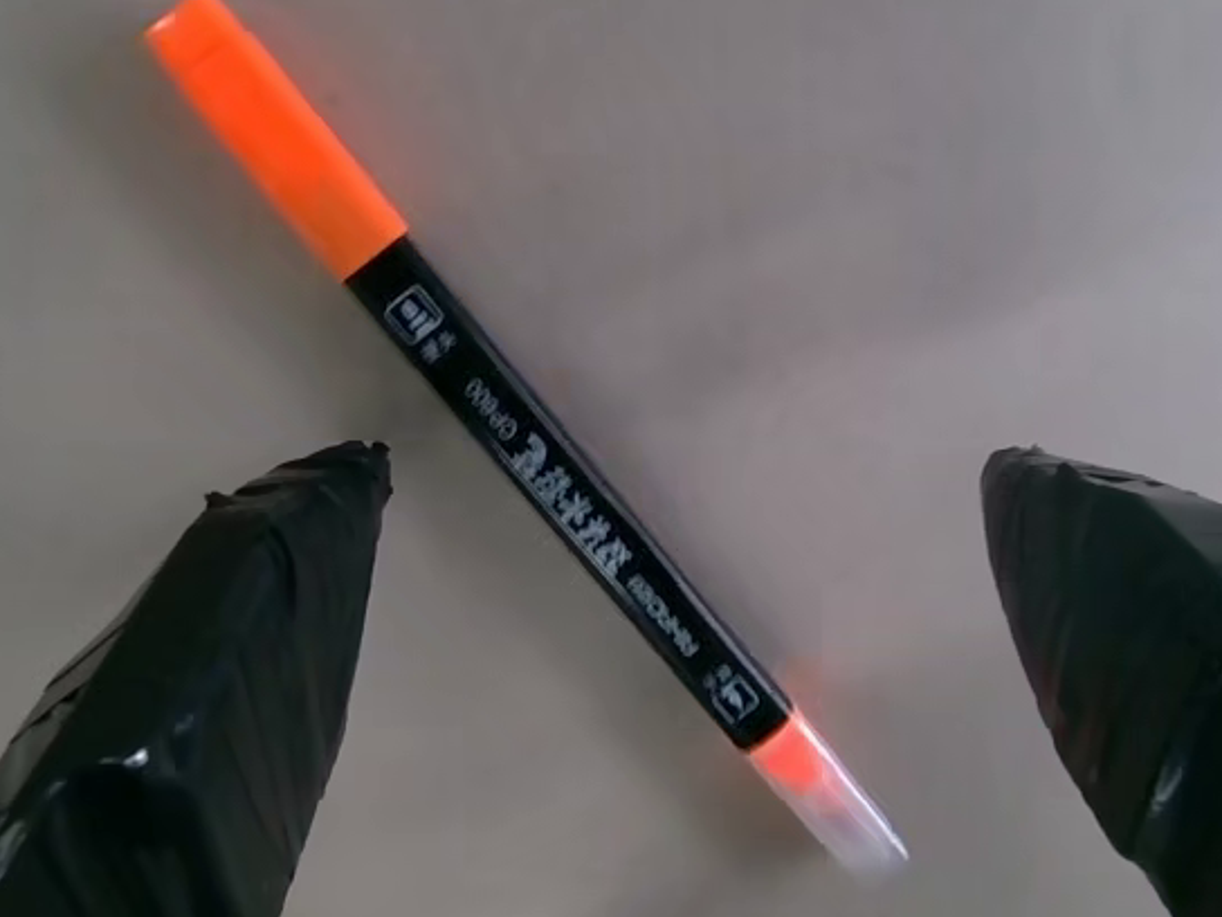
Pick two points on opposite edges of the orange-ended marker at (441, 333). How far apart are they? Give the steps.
Real size ≈ 14.9 cm
Edges: (170, 9), (886, 864)
Apparent size = √((886 - 170)² + (864 - 9)²) = 1115 px
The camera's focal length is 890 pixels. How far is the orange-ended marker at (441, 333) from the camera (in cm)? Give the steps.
Distance from the camera = focal length · real size / apparent size = 890 · 14.9 / 1115 = 11.9 cm
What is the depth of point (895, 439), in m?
0.124
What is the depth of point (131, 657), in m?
0.061
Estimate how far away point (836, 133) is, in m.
0.112
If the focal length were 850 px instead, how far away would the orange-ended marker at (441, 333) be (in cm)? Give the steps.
Distance from the camera = focal length · real size / apparent size = 850 · 14.9 / 1115 = 11.4 cm
